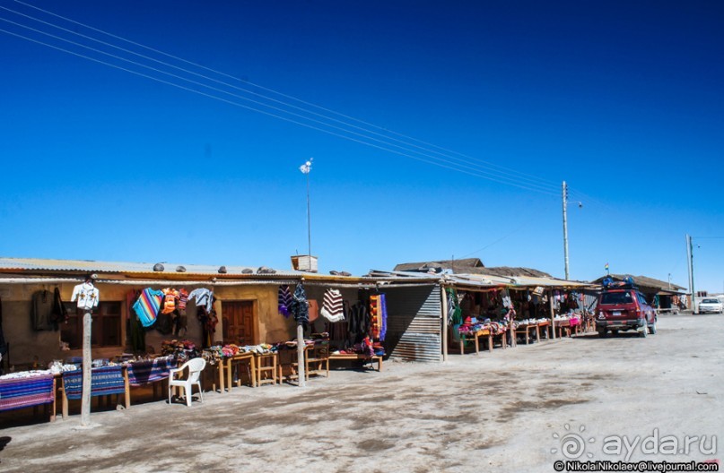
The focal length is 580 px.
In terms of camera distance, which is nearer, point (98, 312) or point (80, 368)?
point (80, 368)

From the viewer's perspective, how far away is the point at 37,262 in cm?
1227

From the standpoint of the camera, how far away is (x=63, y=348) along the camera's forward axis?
1148cm

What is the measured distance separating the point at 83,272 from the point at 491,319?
52.6 feet

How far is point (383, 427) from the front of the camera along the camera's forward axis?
8.53 meters

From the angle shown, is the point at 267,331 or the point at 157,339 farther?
the point at 267,331

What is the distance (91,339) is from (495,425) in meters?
8.52

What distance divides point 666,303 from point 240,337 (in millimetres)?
50543

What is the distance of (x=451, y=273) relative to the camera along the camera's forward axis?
22.3 m

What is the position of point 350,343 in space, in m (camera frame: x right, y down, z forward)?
(-0.34, 3.15, 16.98)

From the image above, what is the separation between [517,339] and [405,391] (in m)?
13.7

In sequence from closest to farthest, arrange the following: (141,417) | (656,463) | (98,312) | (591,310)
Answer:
(656,463) → (141,417) → (98,312) → (591,310)

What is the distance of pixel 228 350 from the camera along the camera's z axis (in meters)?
12.9

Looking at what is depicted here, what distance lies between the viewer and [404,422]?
29.0 feet

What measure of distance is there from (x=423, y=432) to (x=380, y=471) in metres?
1.83

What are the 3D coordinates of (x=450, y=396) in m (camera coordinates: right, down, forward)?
(1.69, 3.06, 11.02)

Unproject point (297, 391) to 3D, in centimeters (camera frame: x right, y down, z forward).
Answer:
(-142, 340, 1267)

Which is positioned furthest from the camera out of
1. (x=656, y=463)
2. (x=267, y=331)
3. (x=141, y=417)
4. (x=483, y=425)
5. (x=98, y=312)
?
(x=267, y=331)

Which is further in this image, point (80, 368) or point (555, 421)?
point (80, 368)

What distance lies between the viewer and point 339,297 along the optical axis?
15.0 metres

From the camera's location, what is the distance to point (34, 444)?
8.36 meters

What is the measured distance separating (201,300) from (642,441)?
8839mm

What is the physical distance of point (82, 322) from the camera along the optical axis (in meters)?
12.1
